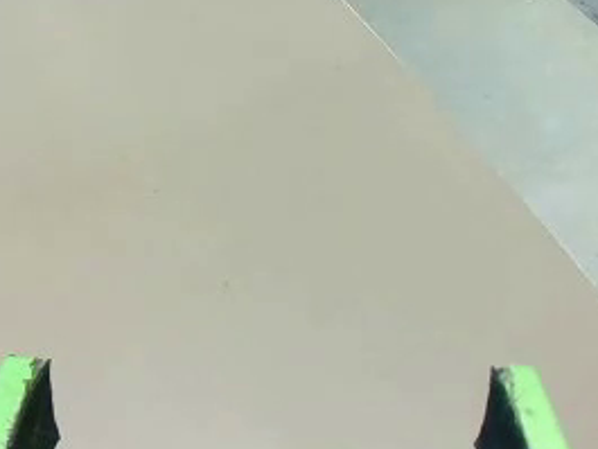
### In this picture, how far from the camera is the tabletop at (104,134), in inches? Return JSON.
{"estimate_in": 22.7}

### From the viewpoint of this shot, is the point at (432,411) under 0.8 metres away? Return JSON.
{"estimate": true}

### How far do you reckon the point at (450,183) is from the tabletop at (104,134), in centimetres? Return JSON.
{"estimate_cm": 25.2}

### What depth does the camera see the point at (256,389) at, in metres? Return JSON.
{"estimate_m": 0.471}

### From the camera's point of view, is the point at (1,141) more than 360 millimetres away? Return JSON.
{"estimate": true}

